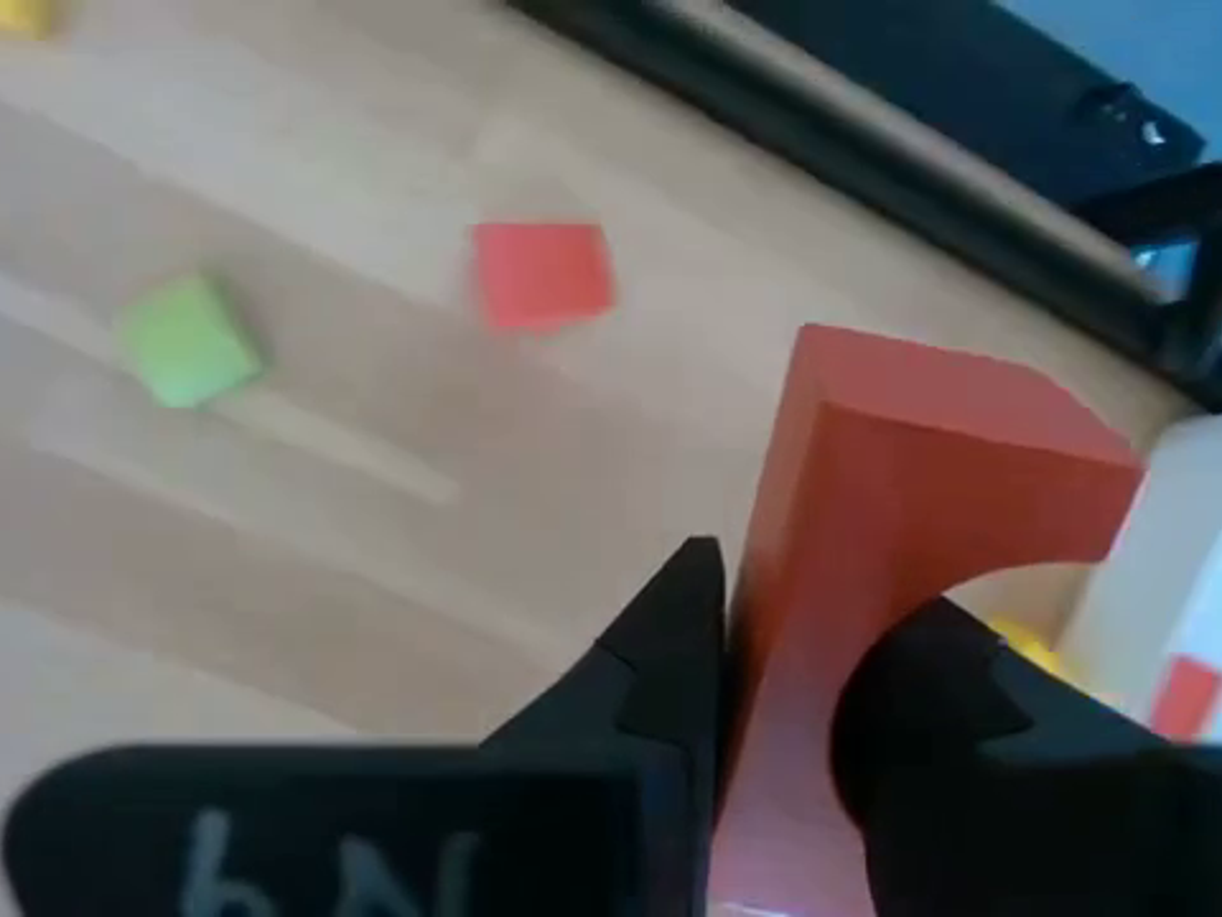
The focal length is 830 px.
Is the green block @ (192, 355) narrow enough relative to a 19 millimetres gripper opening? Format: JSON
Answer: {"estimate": false}
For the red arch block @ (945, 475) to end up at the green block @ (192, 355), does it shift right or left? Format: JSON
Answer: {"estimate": "left"}
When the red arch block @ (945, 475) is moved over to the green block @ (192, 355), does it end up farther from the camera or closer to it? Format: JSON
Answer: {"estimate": "farther"}
